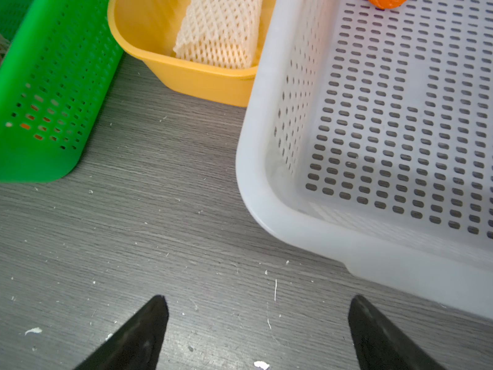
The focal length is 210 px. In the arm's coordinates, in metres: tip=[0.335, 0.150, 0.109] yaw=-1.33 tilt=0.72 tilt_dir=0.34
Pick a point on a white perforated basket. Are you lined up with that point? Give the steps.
White perforated basket: pixel (402, 158)
Going straight down, the gripper lands at: (271, 274)
Offset right in the picture ~ 0.130 m
Offset up in the picture ~ 0.103 m
Picture right, in the arm's axes = (cos(yaw), sin(yaw)) = (cos(-1.33), sin(-1.33)) = (0.238, -0.971)
Picture up, in the arm's axes = (-sin(yaw), cos(yaw)) = (0.971, 0.238)
Move = offset right * picture right + offset up * picture up = 0.130 * (0.238, -0.971) + 0.103 * (0.971, 0.238) = (0.131, -0.102) m
Goal = tip + move = (0.335, 0.150) + (0.131, -0.102) = (0.466, 0.048) m
Length of the move = sqrt(0.131**2 + (-0.102)**2) = 0.166 m
Lined up (within 0.02 m)? 0.166 >= 0.02, so no
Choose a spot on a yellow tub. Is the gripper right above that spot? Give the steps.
Yellow tub: pixel (145, 22)
Going straight down, the gripper lands at: (271, 274)
Offset right in the picture ~ -0.119 m
Offset up in the picture ~ 0.223 m
Picture right, in the arm's axes = (cos(yaw), sin(yaw)) = (cos(-1.33), sin(-1.33)) = (0.238, -0.971)
Picture up, in the arm's axes = (-sin(yaw), cos(yaw)) = (0.971, 0.238)
Move = offset right * picture right + offset up * picture up = -0.119 * (0.238, -0.971) + 0.223 * (0.971, 0.238) = (0.188, 0.169) m
Goal = tip + move = (0.335, 0.150) + (0.188, 0.169) = (0.523, 0.319) m
Length of the move = sqrt(0.188**2 + 0.169**2) = 0.253 m
Lined up (within 0.02 m)? 0.253 >= 0.02, so no
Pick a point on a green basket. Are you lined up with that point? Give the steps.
Green basket: pixel (53, 79)
Going straight down, the gripper lands at: (271, 274)
Offset right in the picture ~ -0.166 m
Offset up in the picture ~ 0.142 m
Picture right, in the arm's axes = (cos(yaw), sin(yaw)) = (cos(-1.33), sin(-1.33)) = (0.238, -0.971)
Picture up, in the arm's axes = (-sin(yaw), cos(yaw)) = (0.971, 0.238)
Move = offset right * picture right + offset up * picture up = -0.166 * (0.238, -0.971) + 0.142 * (0.971, 0.238) = (0.098, 0.195) m
Goal = tip + move = (0.335, 0.150) + (0.098, 0.195) = (0.433, 0.345) m
Length of the move = sqrt(0.098**2 + 0.195**2) = 0.218 m
Lined up (within 0.02 m)? 0.218 >= 0.02, so no
